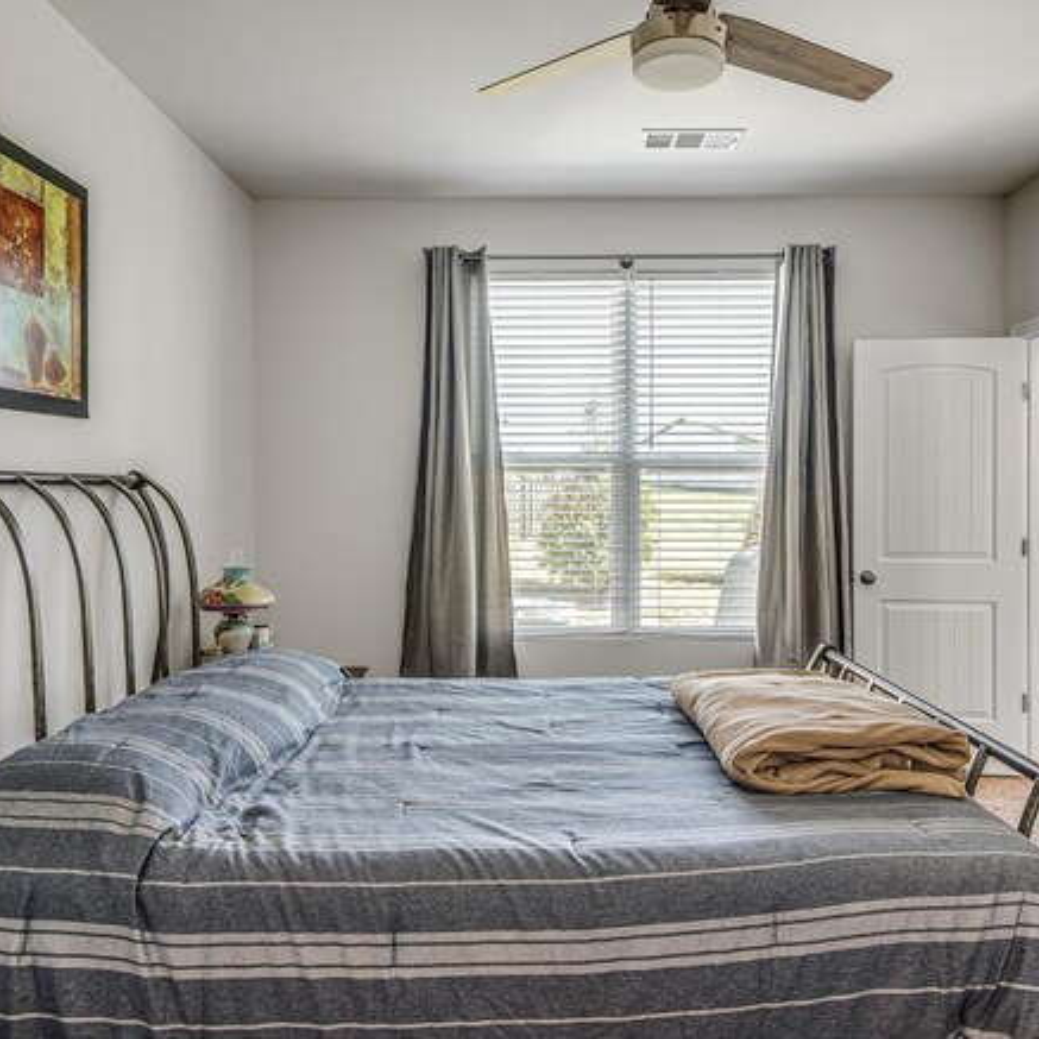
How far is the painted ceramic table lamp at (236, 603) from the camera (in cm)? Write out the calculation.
Edges: (236, 563), (236, 654)
Real size ~ 33.1 cm
Size in pixels = 654 - 563 = 91 px
Focal length ~ 960 px
Depth = focal length * real size / size in pixels = 960 * 33.1 / 91 = 349.2 cm
